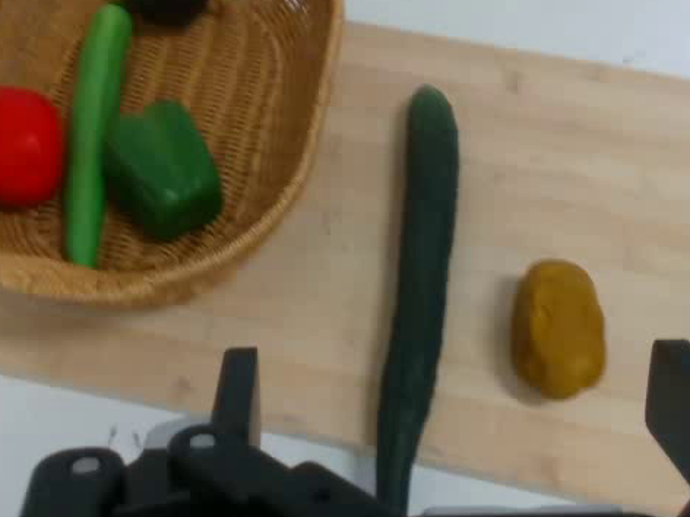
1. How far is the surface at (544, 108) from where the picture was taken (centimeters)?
70.3
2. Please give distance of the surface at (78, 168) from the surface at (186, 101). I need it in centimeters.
11.0
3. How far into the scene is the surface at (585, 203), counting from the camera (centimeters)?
66.0
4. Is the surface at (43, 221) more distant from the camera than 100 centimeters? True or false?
false
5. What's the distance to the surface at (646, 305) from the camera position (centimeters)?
62.1
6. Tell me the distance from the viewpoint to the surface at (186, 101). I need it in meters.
0.679
